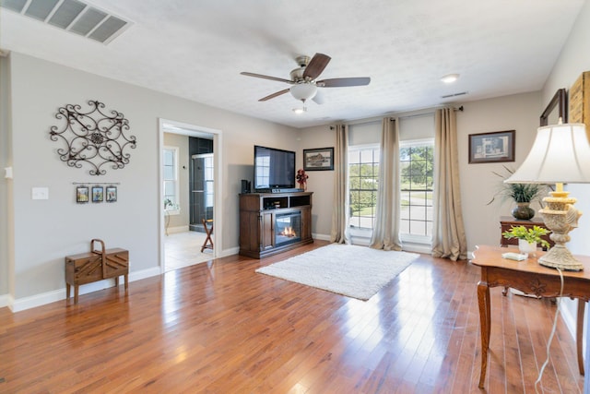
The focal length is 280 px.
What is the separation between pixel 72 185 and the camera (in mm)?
3217

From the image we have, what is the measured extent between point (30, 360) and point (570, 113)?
4.79 metres

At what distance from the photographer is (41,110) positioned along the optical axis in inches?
117

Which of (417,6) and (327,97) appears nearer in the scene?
(417,6)

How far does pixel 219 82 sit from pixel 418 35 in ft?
7.86

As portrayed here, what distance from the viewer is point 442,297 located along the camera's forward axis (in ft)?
10.3

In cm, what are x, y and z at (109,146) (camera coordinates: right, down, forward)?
(-235, -64, 348)

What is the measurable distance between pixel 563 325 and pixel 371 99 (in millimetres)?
3542

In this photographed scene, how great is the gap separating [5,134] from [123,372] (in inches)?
113

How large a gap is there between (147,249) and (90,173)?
4.05 ft

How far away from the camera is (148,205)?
3.92m

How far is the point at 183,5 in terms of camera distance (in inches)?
81.5

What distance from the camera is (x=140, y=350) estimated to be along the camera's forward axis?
2168 mm

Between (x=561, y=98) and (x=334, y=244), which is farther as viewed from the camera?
(x=334, y=244)

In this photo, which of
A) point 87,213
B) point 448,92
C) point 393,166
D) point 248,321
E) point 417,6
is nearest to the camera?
point 417,6

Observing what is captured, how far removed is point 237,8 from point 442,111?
4021mm

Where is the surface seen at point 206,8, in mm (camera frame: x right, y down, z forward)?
(-671, -1434, 2104)

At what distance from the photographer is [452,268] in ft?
13.9

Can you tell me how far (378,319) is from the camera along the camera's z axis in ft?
8.69

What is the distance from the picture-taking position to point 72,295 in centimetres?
318

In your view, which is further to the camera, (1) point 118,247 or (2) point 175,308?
(1) point 118,247

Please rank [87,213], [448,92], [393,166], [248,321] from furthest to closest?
[393,166] → [448,92] → [87,213] → [248,321]

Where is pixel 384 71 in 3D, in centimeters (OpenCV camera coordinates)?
(108, -151, 332)
